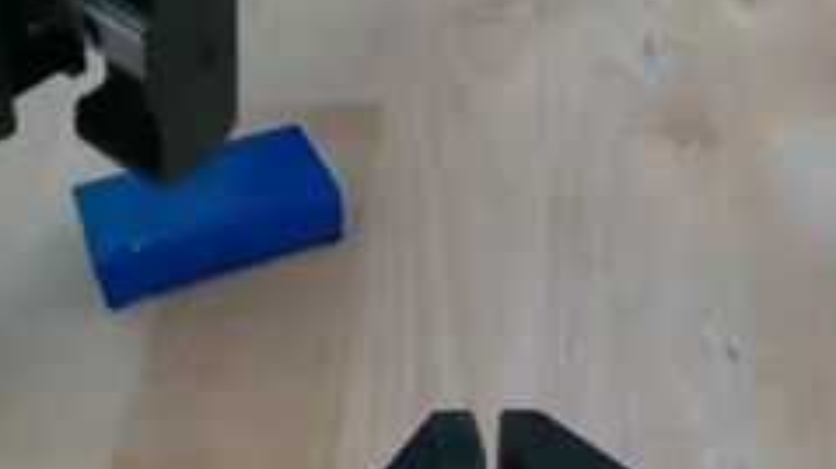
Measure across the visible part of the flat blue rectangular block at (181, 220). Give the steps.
Real size ≈ 6.3 cm
Edges: (84, 250), (335, 173)
Apparent size = sqrt((335 - 84)^2 + (250 - 173)^2) = 263 px
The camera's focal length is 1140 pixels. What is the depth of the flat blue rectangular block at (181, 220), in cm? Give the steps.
Depth = focal length * real size / apparent size = 1140 * 6.3 / 263 = 27.3 cm
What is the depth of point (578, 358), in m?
0.251
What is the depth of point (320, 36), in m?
0.366
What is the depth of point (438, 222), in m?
0.291
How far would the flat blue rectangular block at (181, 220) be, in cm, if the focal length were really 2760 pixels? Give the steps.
Depth = focal length * real size / apparent size = 2760 * 6.3 / 263 = 66.1 cm
